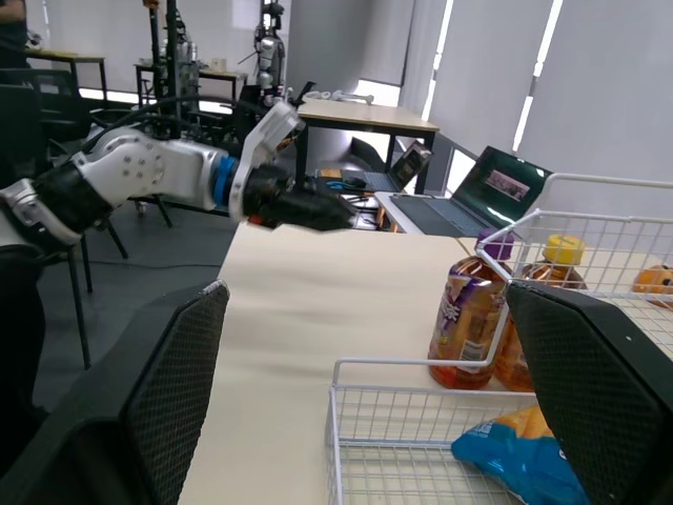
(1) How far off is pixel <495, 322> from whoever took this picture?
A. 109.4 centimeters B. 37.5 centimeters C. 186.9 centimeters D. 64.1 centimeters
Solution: B. 37.5 centimeters
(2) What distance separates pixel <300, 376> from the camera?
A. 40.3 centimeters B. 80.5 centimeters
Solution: A. 40.3 centimeters
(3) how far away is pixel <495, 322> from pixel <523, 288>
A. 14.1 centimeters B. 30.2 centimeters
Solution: B. 30.2 centimeters
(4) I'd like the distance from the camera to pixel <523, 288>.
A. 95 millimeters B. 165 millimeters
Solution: A. 95 millimeters
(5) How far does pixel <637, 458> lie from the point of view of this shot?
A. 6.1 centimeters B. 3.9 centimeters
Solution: A. 6.1 centimeters
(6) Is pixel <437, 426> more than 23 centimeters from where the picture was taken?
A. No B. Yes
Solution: B. Yes
